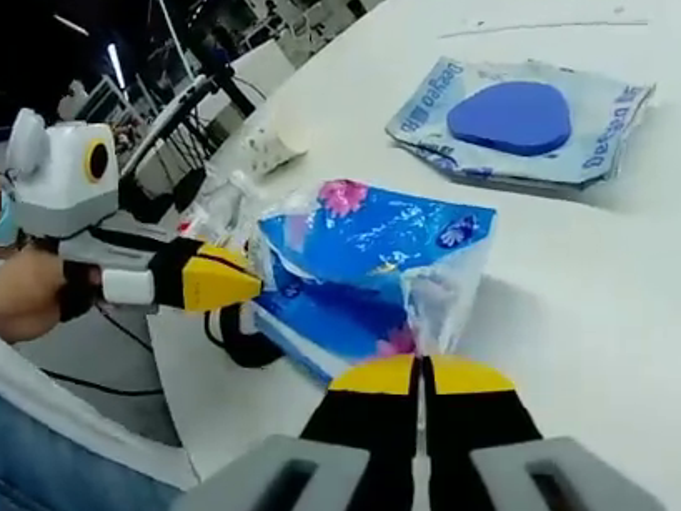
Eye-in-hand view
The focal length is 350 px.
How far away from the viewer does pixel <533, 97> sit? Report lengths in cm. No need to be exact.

Approximately 22 cm

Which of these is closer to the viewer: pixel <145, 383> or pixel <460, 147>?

Pixel <460, 147>

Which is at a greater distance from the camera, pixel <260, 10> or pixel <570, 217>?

Pixel <260, 10>

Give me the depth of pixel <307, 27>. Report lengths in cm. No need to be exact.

Approximately 402 cm

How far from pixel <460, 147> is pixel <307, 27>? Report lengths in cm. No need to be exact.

Approximately 485 cm

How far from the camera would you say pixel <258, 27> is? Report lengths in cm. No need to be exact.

Approximately 431 cm

